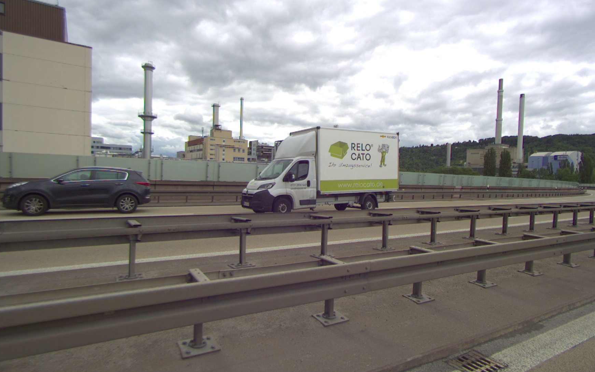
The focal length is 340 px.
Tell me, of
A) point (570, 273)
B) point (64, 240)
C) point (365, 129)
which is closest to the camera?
point (64, 240)

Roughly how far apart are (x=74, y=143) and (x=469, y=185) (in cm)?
3829

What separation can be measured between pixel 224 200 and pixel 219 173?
2.13m

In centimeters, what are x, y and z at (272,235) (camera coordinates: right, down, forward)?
(-54, 104, 729)

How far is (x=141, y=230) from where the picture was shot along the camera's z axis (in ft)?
12.5

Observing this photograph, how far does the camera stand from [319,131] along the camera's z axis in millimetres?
13986

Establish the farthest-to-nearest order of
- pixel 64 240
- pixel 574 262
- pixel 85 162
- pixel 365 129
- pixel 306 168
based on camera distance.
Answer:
pixel 85 162 > pixel 306 168 > pixel 365 129 > pixel 574 262 > pixel 64 240

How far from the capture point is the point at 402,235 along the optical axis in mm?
7305

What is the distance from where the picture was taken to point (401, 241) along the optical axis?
6.45 m

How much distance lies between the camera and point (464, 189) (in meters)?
29.9

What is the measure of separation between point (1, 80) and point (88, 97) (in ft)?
20.4

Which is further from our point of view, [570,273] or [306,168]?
[306,168]

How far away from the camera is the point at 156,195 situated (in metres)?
12.9

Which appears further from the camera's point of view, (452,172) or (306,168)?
(452,172)

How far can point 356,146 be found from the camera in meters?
13.3

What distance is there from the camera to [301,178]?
12.1 m

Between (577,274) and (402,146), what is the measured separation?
985 cm

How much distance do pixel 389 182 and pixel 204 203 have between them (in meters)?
8.57

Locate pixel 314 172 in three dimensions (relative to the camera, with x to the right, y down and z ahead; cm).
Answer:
(61, -47, 1193)

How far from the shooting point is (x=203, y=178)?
18391 millimetres

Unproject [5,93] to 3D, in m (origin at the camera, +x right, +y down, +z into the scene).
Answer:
(-25.02, -7.61, 29.12)

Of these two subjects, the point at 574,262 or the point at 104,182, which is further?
the point at 104,182

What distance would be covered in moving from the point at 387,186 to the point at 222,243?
9496 millimetres
